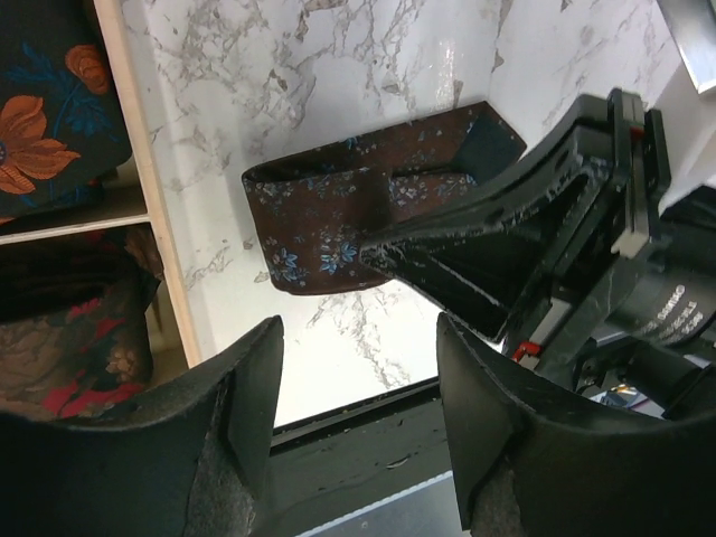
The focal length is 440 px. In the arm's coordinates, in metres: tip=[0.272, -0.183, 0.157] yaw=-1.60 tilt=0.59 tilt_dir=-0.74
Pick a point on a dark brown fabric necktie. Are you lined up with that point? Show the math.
Dark brown fabric necktie: pixel (317, 200)
Going straight down, the gripper lands at: (287, 235)
Offset right in the picture ≈ 0.014 m
Offset up in the picture ≈ 0.018 m
Picture right, in the arm's axes = (cos(yaw), sin(yaw)) = (cos(-1.60), sin(-1.60)) = (-0.029, -1.000)
Picture up, in the arm's axes = (-sin(yaw), cos(yaw)) = (1.000, -0.029)
Move = offset right × picture right + offset up × picture up = 0.014 × (-0.029, -1.000) + 0.018 × (1.000, -0.029) = (0.018, -0.015) m
Goal = tip + move = (0.272, -0.183) + (0.018, -0.015) = (0.290, -0.198) m
Distance to move = √(0.018² + (-0.015)²) = 0.023 m
Lined up (within 0.02 m)? 0.023 ≥ 0.02, so no
